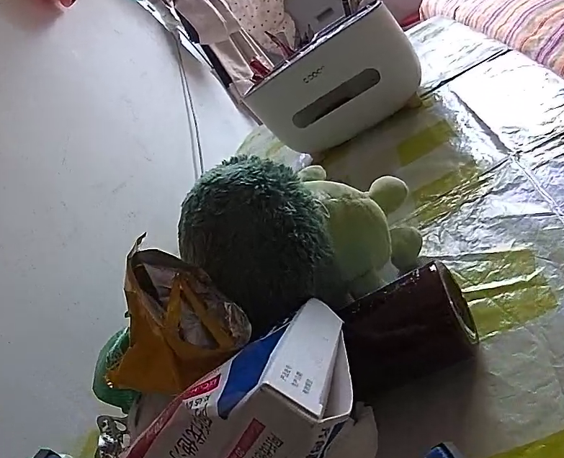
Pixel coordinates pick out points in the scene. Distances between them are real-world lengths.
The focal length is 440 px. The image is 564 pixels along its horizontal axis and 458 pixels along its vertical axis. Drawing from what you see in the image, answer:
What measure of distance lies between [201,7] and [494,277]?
5.349 ft

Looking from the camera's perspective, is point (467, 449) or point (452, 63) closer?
point (467, 449)

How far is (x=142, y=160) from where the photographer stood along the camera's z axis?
1.072 m

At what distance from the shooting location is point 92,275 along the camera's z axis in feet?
2.573

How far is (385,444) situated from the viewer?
0.164 meters

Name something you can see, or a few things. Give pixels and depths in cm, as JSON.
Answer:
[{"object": "dark brown tape roll", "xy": [412, 325], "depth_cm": 16.4}, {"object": "green plush toy", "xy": [259, 231], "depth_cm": 18.1}]

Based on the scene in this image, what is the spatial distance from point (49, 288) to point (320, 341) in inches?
27.20

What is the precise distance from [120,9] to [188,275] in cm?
155.9

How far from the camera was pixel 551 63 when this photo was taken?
383 mm

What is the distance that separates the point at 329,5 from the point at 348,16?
1.627 meters

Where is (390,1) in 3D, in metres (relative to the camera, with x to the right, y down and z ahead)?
(0.634, -1.357, 2.297)

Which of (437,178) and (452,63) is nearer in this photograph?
(437,178)

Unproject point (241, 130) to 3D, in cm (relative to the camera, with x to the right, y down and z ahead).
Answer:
(-14.2, -36.5, 160.3)

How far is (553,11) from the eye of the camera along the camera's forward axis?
1.481 feet

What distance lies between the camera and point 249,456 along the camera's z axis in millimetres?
121

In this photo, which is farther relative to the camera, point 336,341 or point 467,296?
point 467,296

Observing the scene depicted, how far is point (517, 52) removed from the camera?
1.381ft

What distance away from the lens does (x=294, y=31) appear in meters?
1.954
